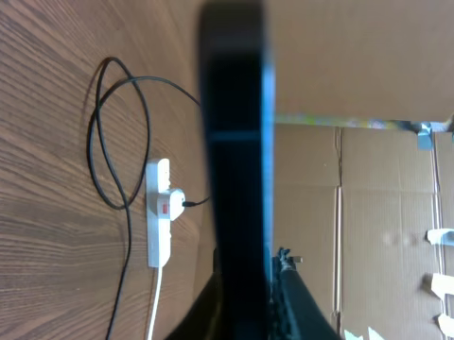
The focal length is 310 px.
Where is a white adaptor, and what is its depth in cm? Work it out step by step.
Pixel: (165, 197)
Endpoints: (146, 213), (180, 212)
Span in pixels = sqrt((180 - 146)^2 + (213 - 212)^2) = 34 px
True span ≈ 6.1 cm
Distance = focal length * true span / span in pixels = 310 * 6.1 / 34 = 55.6 cm
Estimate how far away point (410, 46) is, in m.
0.663
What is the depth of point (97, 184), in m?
0.386
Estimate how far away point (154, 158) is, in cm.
57.3
